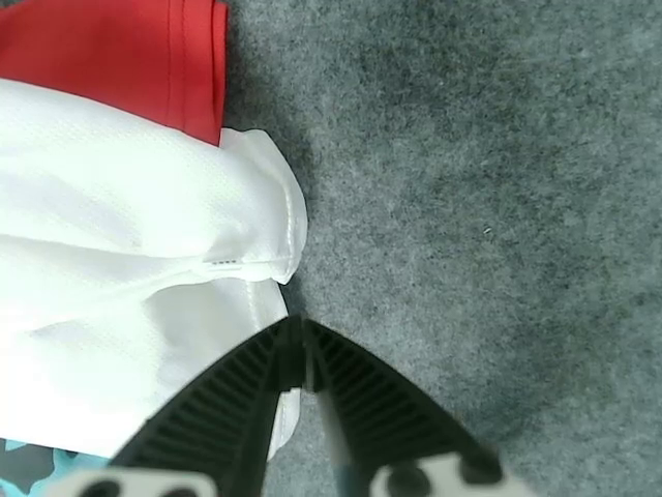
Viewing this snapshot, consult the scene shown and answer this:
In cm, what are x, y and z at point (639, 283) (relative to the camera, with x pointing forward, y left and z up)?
(22.7, -15.0, -1.6)

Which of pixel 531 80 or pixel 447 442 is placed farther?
pixel 531 80

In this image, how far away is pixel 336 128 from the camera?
0.712ft

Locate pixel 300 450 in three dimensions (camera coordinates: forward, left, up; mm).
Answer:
(254, 16, -109)

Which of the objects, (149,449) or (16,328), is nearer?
(149,449)

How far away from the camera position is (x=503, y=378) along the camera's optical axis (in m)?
0.242

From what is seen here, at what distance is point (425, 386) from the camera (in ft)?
0.802

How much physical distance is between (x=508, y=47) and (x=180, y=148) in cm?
14.9

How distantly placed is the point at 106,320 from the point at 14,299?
0.088 ft

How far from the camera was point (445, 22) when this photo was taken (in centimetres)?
20.5

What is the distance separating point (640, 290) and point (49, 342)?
0.252 m

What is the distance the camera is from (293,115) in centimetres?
21.7

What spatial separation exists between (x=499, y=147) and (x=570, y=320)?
9.4cm

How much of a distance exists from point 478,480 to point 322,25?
19.2cm

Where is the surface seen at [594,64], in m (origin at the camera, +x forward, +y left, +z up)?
(0.206, -0.116, 0.081)

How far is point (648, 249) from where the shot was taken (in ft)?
0.732

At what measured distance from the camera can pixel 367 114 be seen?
8.46 inches

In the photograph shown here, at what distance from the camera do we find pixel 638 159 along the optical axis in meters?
0.214

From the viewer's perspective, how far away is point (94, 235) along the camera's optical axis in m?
0.144

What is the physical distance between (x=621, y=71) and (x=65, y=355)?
24.7cm

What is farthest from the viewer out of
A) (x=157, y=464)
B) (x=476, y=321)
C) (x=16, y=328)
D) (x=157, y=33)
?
(x=476, y=321)

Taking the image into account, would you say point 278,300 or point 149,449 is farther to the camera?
point 278,300

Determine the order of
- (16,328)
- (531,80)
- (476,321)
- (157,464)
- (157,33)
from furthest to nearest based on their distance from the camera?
(476,321) > (531,80) > (157,33) > (16,328) > (157,464)
